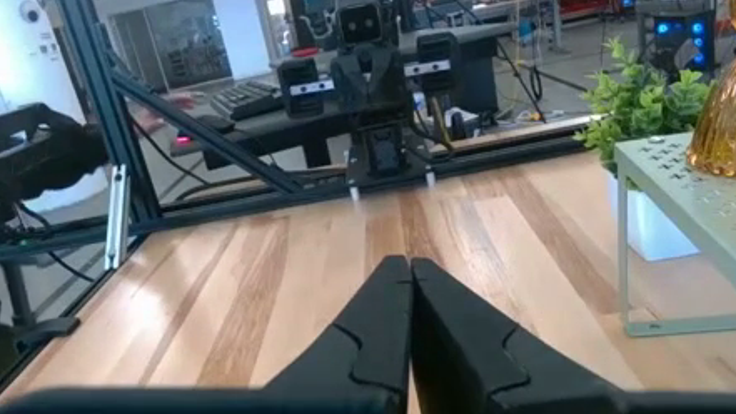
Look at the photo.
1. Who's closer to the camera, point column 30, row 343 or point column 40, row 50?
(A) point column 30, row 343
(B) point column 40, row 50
(A) point column 30, row 343
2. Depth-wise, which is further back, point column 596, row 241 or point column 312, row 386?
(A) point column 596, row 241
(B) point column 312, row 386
(A) point column 596, row 241
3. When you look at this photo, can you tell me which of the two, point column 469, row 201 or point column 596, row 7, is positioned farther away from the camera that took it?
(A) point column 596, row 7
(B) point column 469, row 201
(A) point column 596, row 7
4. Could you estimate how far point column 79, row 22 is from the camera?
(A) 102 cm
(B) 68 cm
(B) 68 cm
